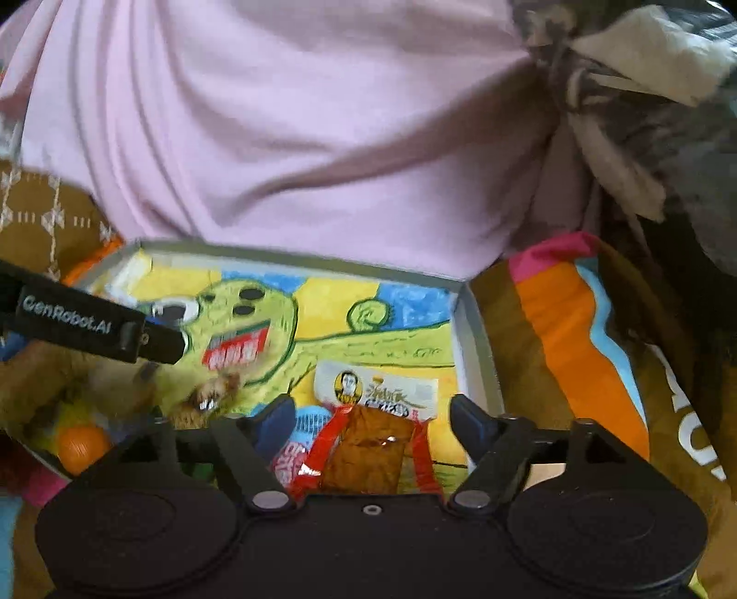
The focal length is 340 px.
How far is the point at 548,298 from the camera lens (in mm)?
249

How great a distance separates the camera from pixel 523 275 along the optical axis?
0.886 ft

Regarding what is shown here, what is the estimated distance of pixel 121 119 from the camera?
0.933 ft

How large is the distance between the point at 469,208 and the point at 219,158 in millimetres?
278

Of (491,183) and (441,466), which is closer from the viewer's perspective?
(441,466)

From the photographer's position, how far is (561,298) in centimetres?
24.6

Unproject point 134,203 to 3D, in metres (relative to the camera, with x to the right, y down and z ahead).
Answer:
(-0.279, -0.133, 0.317)

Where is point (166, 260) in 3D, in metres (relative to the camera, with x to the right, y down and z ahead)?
(-0.216, -0.060, 0.313)

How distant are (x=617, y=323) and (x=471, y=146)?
0.242 m

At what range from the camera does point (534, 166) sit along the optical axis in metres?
0.355

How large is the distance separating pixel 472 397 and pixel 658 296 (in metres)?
0.184

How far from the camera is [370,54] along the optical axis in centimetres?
30.6

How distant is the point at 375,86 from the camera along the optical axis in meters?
0.311

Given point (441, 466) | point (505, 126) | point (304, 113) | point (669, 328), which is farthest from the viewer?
point (505, 126)

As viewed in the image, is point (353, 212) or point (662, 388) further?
point (353, 212)

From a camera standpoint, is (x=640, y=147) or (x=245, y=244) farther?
(x=245, y=244)

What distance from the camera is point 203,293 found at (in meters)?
0.291

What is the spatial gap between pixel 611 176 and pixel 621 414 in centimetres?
21.0

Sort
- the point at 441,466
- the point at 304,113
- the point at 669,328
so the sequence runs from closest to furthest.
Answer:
the point at 441,466
the point at 669,328
the point at 304,113

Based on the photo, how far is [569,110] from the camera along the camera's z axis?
0.241 metres

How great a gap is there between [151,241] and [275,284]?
0.155 metres

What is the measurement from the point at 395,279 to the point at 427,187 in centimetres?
11.9

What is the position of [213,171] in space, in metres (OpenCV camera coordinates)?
(-0.172, -0.157, 0.319)
